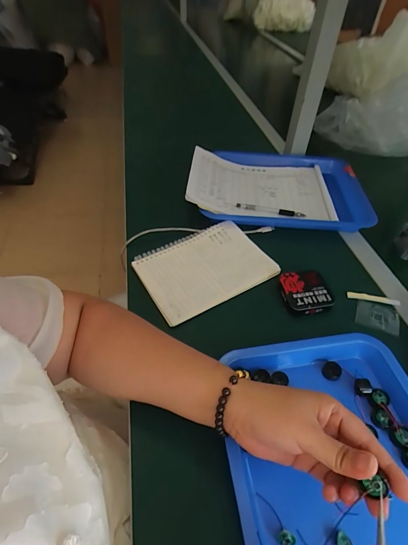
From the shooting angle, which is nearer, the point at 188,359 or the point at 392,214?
the point at 188,359

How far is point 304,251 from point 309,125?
1.111 feet

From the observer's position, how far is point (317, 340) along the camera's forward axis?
391 millimetres

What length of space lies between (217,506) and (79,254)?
1.812m

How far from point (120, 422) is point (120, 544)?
0.156 metres

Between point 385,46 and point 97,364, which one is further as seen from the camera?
point 385,46

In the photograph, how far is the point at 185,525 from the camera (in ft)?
0.939

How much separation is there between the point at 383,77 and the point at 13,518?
131.7 centimetres

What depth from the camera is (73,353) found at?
36.8 centimetres

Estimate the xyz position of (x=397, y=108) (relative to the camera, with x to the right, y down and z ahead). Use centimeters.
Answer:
(45.7, -38.6, 72.2)

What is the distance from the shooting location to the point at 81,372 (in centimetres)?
36.4

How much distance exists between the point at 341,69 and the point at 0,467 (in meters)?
1.268

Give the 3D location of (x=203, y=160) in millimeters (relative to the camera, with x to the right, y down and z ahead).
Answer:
(0, -234, 639)

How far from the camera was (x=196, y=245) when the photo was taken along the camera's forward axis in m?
0.534

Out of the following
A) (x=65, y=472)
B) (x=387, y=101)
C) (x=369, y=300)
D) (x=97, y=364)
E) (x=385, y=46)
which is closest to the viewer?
(x=65, y=472)

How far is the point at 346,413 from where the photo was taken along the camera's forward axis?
0.265 metres

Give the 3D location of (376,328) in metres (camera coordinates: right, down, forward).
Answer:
(0.246, 0.079, 0.437)

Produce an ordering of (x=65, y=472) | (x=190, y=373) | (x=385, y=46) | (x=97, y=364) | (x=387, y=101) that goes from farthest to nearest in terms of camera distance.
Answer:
(x=385, y=46) > (x=387, y=101) > (x=97, y=364) > (x=190, y=373) > (x=65, y=472)

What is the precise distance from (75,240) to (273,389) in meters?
1.816

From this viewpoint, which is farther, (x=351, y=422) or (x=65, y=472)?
(x=351, y=422)

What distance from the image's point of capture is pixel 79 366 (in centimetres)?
36.4

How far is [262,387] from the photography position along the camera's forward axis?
0.936 feet

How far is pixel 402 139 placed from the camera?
2.429 ft
